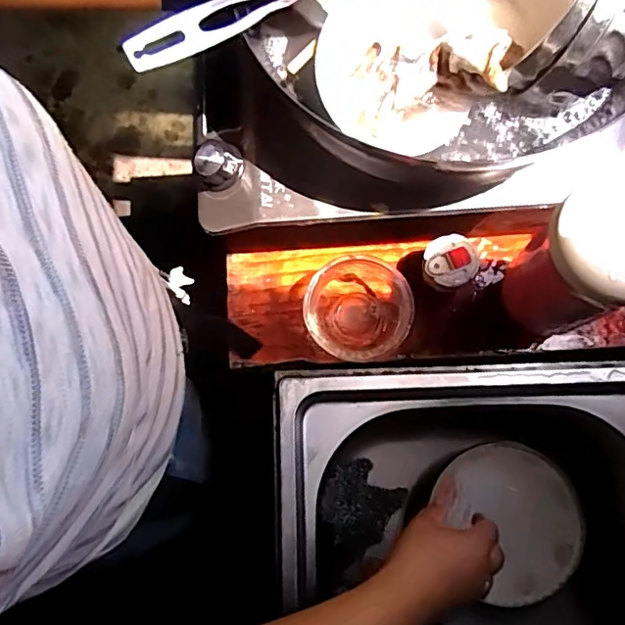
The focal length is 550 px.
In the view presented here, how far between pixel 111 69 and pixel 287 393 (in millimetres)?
1251

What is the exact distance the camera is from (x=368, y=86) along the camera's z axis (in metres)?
0.436

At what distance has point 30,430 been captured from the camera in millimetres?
201

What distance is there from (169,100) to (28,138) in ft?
4.249

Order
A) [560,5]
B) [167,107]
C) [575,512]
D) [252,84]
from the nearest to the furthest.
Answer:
[560,5] < [252,84] < [575,512] < [167,107]

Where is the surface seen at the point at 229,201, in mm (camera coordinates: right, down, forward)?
(-70, -94, 470)

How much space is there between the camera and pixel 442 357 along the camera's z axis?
1.669ft

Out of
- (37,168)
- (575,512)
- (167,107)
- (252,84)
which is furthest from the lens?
(167,107)

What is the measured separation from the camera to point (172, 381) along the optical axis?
389mm

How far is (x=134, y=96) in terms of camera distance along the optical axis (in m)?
1.440

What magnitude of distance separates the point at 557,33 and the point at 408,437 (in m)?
0.445

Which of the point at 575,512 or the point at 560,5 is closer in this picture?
the point at 560,5

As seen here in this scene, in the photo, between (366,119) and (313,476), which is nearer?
(366,119)

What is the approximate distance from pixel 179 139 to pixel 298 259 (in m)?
1.007

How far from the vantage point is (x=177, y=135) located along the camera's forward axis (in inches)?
55.31

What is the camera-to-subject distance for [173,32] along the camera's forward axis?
36.9 centimetres

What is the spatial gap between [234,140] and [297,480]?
0.302 metres

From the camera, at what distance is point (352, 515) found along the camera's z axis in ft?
1.913

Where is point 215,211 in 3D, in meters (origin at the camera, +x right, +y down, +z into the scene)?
(-0.083, -0.086, 0.471)

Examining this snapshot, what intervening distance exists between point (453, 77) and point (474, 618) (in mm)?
575

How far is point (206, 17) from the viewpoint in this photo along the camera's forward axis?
0.377 meters

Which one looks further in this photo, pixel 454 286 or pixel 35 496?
pixel 454 286

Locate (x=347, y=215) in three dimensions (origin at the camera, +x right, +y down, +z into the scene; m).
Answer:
(0.028, -0.079, 0.451)
